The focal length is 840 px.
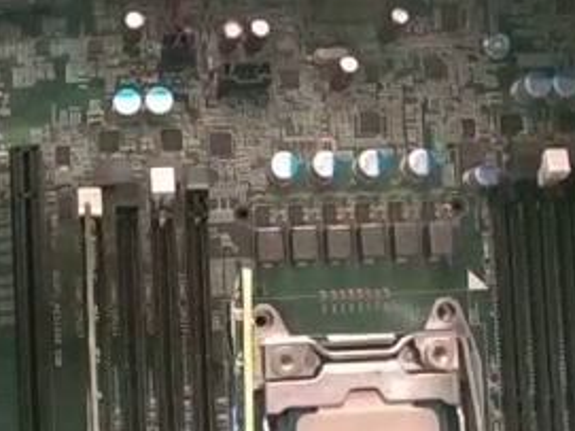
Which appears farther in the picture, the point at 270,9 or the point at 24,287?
the point at 270,9

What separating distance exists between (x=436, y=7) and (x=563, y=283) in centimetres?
9.4

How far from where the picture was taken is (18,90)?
0.250 m

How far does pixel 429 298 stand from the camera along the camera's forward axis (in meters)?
0.260

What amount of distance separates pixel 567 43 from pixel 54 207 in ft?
0.550

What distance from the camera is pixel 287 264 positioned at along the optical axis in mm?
254

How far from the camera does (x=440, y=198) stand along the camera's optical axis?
0.266 metres

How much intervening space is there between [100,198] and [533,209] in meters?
0.131

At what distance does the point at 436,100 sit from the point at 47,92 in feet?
0.388

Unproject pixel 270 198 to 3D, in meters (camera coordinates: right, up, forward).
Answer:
(-0.006, 0.005, 0.257)

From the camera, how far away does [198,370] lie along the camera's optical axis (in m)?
0.242

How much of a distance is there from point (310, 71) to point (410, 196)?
0.160 ft

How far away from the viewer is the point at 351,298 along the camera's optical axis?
25.6 centimetres

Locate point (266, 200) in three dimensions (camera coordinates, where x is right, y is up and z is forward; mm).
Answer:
(-7, 4, 257)

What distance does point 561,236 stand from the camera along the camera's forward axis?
0.881 feet

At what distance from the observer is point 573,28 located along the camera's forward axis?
28.3 cm

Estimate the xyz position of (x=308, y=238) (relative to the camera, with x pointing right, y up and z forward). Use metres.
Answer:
(0.006, -0.007, 0.250)

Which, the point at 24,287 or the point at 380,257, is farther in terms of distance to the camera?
the point at 380,257

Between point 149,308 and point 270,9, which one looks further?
point 270,9

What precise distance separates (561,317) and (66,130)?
16.1 cm

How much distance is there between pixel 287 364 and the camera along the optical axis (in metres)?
0.244
